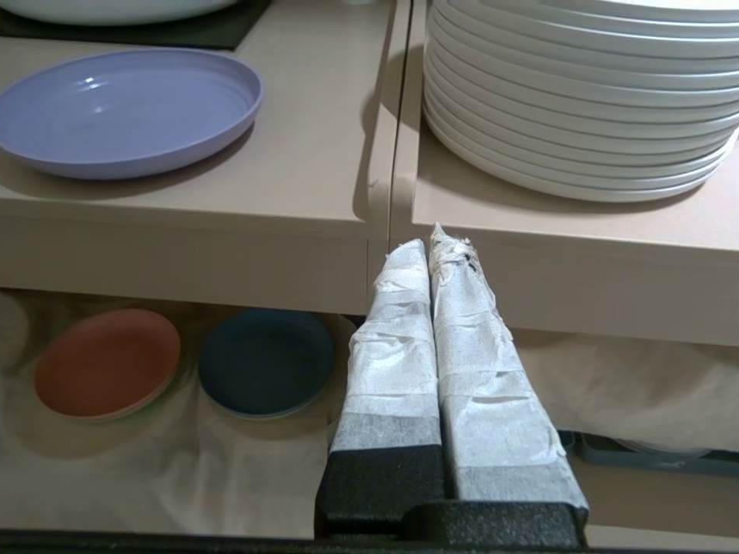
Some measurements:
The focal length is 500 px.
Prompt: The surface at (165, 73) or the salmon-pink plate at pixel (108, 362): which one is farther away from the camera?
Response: The salmon-pink plate at pixel (108, 362), I'd say.

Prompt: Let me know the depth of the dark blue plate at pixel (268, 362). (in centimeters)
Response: Its depth is about 72.5 cm.

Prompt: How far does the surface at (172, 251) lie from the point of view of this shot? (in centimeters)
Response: Roughly 34.0 cm from the viewpoint.

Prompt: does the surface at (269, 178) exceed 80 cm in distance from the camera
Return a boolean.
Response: False

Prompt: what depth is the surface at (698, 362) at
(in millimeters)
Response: 556 mm.

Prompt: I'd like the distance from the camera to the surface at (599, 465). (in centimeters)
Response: That's 71.9 cm.

